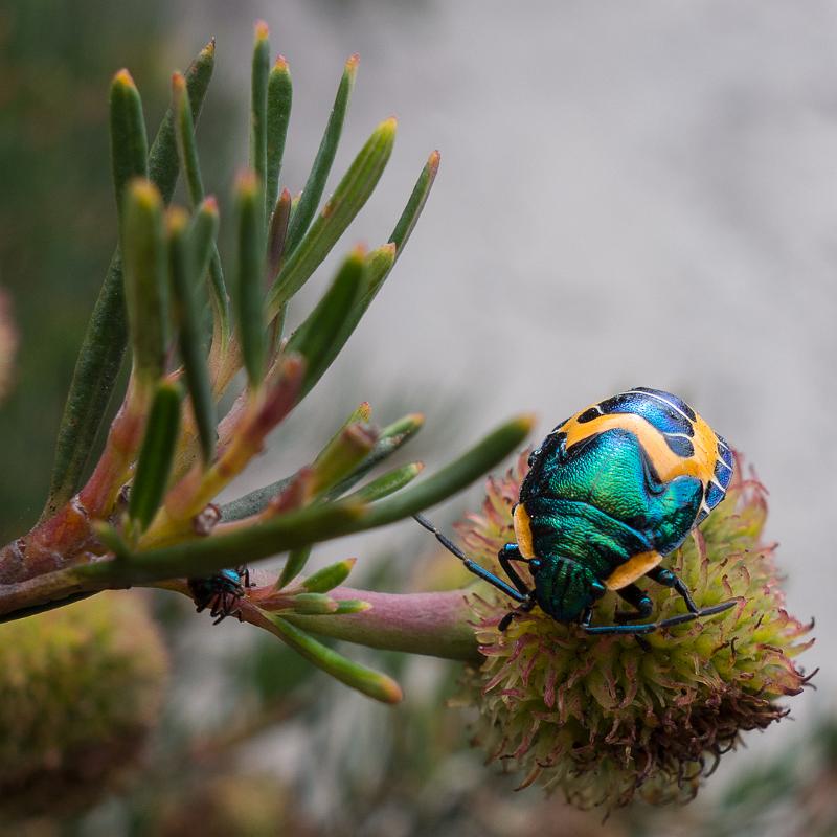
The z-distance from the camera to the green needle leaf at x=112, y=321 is 69 millimeters.
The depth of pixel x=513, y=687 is 78 millimeters.
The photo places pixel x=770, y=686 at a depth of 78 millimeters.
